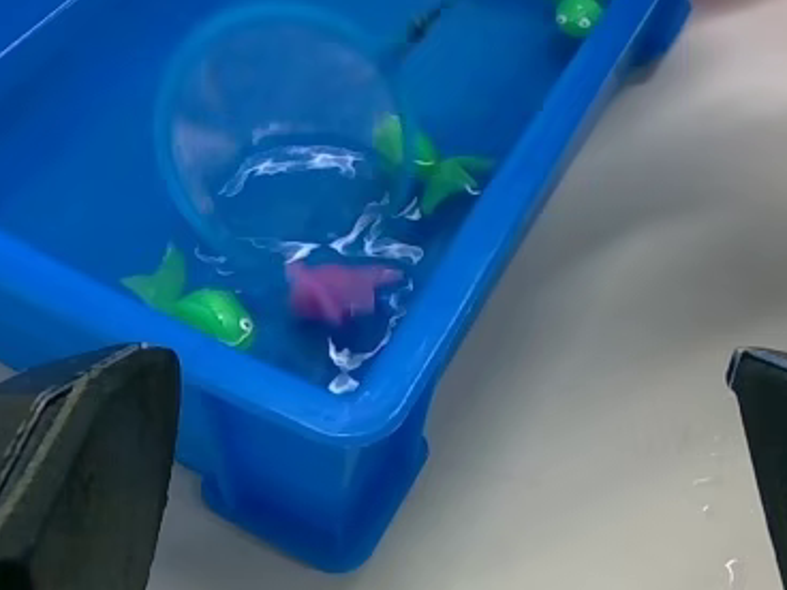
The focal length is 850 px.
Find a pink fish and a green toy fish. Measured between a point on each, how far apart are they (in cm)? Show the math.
Pink fish: at (332, 291), depth ≈ 22.4 cm
Green toy fish: at (208, 311), depth ≈ 21.4 cm
Gap in the image plane ≈ 3.1 cm
Depth gap = 22.4 − 21.4 = 1.0 cm
Total distance = √(gap in the image plane² + depth gap²) = √(3.1² + 1.0²) = 3.3 cm
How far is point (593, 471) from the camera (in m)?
0.227
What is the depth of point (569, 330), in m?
0.248
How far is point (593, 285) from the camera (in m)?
0.257
